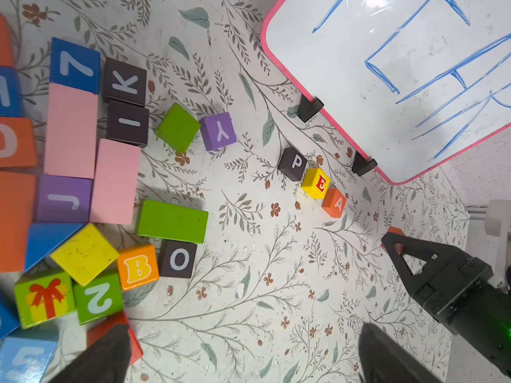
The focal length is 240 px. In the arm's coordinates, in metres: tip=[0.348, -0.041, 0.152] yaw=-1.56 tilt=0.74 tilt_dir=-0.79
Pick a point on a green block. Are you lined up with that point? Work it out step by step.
Green block: pixel (167, 222)
Spot straight below the gripper: (162, 264)
Offset right in the picture: about 0.003 m
Offset up in the picture: about 0.035 m
Picture right, in the arm's axes = (cos(yaw), sin(yaw)) = (cos(-1.56), sin(-1.56)) = (0.011, -1.000)
Picture up, in the arm's axes = (-sin(yaw), cos(yaw)) = (1.000, 0.011)
Move = offset right * picture right + offset up * picture up = 0.003 * (0.011, -1.000) + 0.035 * (1.000, 0.011) = (0.035, -0.003) m
Goal = tip + move = (0.348, -0.041) + (0.035, -0.003) = (0.383, -0.044) m
Distance to move = sqrt(0.035^2 + (-0.003)^2) = 0.035 m
Lined up (within 0.02 m)? 0.035 >= 0.02, so no
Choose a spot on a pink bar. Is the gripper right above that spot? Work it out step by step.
Pink bar: pixel (71, 115)
Spot straight below the gripper: (162, 264)
Offset right in the picture: about -0.065 m
Offset up in the picture: about 0.109 m
Picture right, in the arm's axes = (cos(yaw), sin(yaw)) = (cos(-1.56), sin(-1.56)) = (0.011, -1.000)
Picture up, in the arm's axes = (-sin(yaw), cos(yaw)) = (1.000, 0.011)
Move = offset right * picture right + offset up * picture up = -0.065 * (0.011, -1.000) + 0.109 * (1.000, 0.011) = (0.108, 0.066) m
Goal = tip + move = (0.348, -0.041) + (0.108, 0.066) = (0.456, 0.025) m
Distance to move = sqrt(0.108^2 + 0.066^2) = 0.127 m
Lined up (within 0.02 m)? 0.127 >= 0.02, so no
